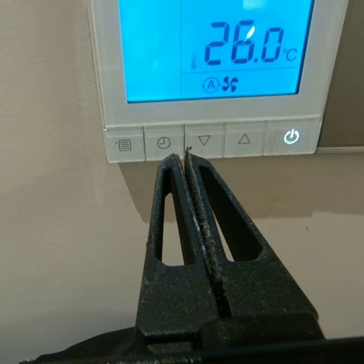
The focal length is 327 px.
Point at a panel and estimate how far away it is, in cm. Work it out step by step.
Pixel: (217, 114)
Endpoints: (99, 81), (330, 81)
Apparent size = 330 - 99 = 231 px
Physical size ~ 8.1 cm
Distance = focal length * physical size / apparent size = 327 * 8.1 / 231 = 11.5 cm
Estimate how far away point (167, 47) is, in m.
0.110
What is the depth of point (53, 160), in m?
0.149
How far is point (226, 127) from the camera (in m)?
0.122
